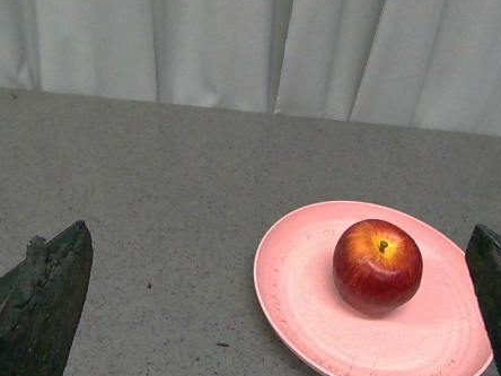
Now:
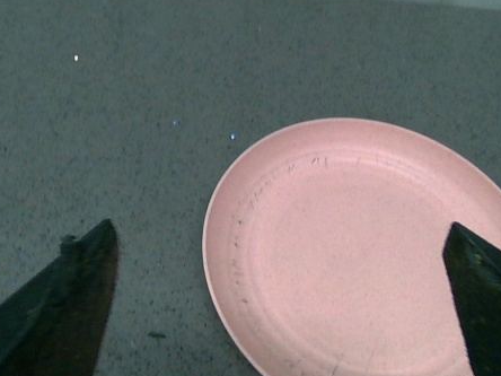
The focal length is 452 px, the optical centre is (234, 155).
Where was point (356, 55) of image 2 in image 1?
[349, 162]
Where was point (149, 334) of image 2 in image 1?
[217, 344]
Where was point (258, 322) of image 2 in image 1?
[295, 334]
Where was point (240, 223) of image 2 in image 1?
[276, 271]
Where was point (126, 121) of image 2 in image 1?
[186, 204]
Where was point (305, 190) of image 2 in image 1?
[320, 250]
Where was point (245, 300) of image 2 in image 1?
[284, 320]
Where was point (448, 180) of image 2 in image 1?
[422, 243]
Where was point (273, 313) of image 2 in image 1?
[305, 329]
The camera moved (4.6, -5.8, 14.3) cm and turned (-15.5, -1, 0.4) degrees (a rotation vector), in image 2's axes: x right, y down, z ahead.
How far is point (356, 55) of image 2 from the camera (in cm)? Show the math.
Match in image 1: (349, 162)
Lens distortion: small
With the camera's turn undone = (349, 162) rotated by (15.5, 1, -0.4) degrees = (361, 36)
Shift in y = 36 - 55 = -19 px
Pixels from centre = 36 - 155 = -119 px
Depth = (focal length * move down - pixels from centre * move ahead) / shift = (452 * (-5.8) - (-119) * 14.3) / (-19) = (-2621.6 - (-1701.7)) / (-19) = -919.9 / (-19) = 48.4 cm
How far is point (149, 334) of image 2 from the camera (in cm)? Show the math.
Match in image 1: (217, 344)
Lens distortion: small
With the camera's turn undone = (217, 344) rotated by (15.5, 1, -0.4) degrees = (227, 212)
Shift in y = 212 - 334 = -122 px
Pixels from centre = 212 - 155 = 57 px
Depth = (focal length * move down - pixels from centre * move ahead) / shift = (452 * (-5.8) - 57 * 14.3) / (-122) = (-2621.6 - 815.1) / (-122) = -3436.7 / (-122) = 28.2 cm
